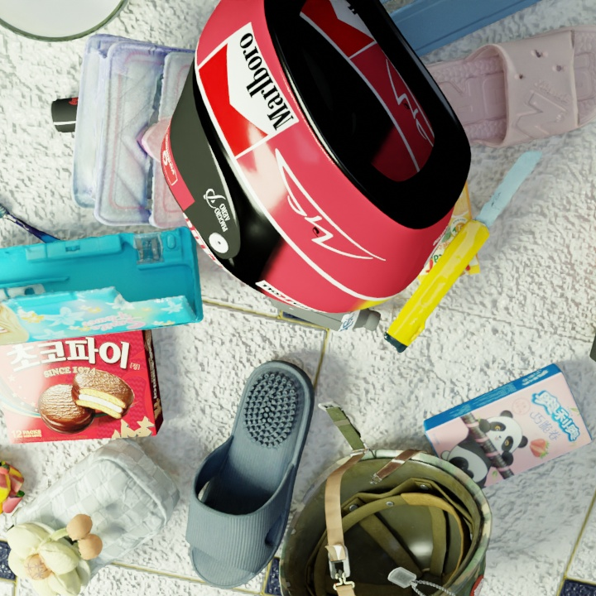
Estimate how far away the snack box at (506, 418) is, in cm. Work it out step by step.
Opposite edges: (436, 455), (572, 395)
Real span: about 15.5 cm
Span in pixels = sqrt((572 - 436)^2 + (455 - 395)^2) = 149 px
Focal length: about 760 px
Depth = focal length * real span / span in pixels = 760 * 15.5 / 149 = 79.1 cm
